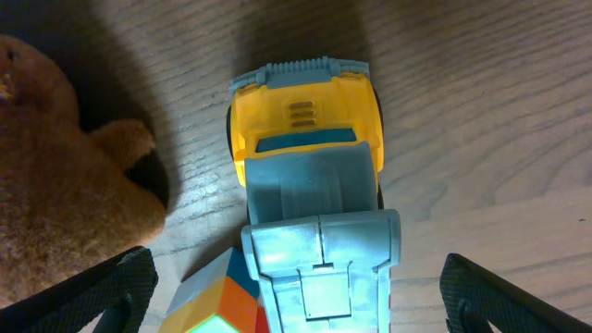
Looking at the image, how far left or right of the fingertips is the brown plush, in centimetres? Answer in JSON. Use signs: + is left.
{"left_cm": 8.1}
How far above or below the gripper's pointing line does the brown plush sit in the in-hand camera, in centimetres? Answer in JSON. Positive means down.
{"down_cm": -0.8}
